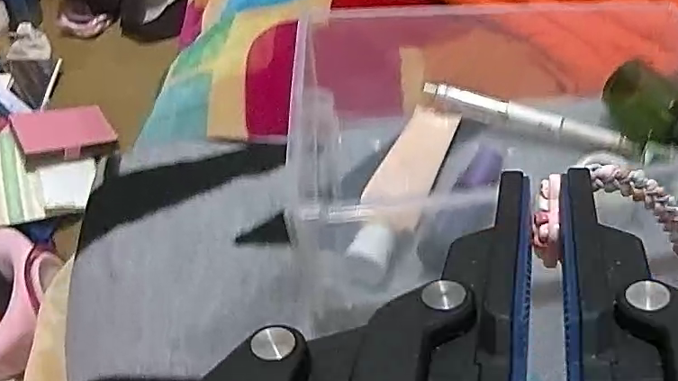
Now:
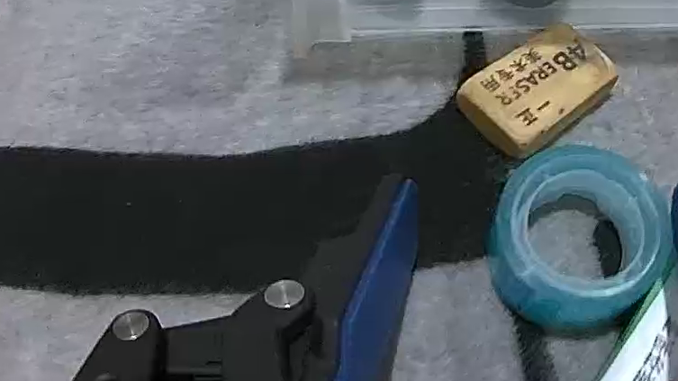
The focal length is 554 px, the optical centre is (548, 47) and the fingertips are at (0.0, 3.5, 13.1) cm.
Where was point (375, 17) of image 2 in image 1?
[363, 293]
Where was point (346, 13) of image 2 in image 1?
[346, 295]
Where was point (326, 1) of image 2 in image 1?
[334, 286]
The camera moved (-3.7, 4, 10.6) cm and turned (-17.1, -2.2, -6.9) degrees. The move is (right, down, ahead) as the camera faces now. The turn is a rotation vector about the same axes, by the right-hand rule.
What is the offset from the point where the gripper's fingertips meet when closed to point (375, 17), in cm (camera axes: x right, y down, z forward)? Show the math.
Match in image 1: (363, 293)
Lens distortion: too large to triangulate
Estimated depth ≈ 14.7 cm
Right of the camera ≈ -4.8 cm
Down from the camera ≈ -0.8 cm
From the fingertips = (right, down, depth) − fingertips = (-4.8, -0.8, 14.7) − (0.0, 3.5, 13.1) = (-4.8, -4.3, 1.6) cm
Between the fingers? no
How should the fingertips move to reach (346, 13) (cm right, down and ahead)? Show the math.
Match in image 1: (346, 295)
Lens distortion: too large to triangulate
Estimated depth ≈ 14.2 cm
Right of the camera ≈ -5.4 cm
Down from the camera ≈ -0.9 cm
From the fingertips = (right, down, depth) − fingertips = (-5.4, -0.9, 14.2) − (0.0, 3.5, 13.1) = (-5.4, -4.4, 1.1) cm
Between the fingers? no
